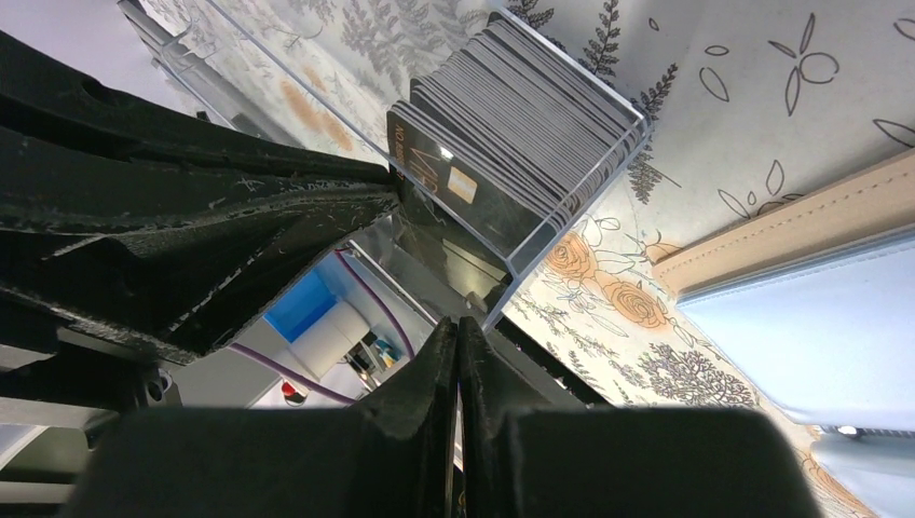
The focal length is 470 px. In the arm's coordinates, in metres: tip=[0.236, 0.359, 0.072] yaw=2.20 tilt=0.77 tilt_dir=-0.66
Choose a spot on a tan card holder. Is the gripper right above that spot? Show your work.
Tan card holder: pixel (862, 207)
Where the gripper would land: (583, 197)
Error right in the image: about 0.062 m
Error up in the image: about 0.058 m, ignoring height (the point only appears below the landing spot because of the viewpoint)
Image right, in the arm's axes = (cos(yaw), sin(yaw)) = (cos(2.20), sin(2.20)) = (-0.589, 0.808)
Image up, in the arm's axes = (-sin(yaw), cos(yaw)) = (-0.808, -0.589)
Move = error right * image right + error up * image up = 0.062 * (-0.589, 0.808) + 0.058 * (-0.808, -0.589) = (-0.083, 0.016) m
Target = tip + move = (0.236, 0.359) + (-0.083, 0.016) = (0.153, 0.375) m
Length of the move = sqrt((-0.083)^2 + 0.016^2) = 0.085 m
Lined up (within 0.02 m)? 0.085 >= 0.02, so no
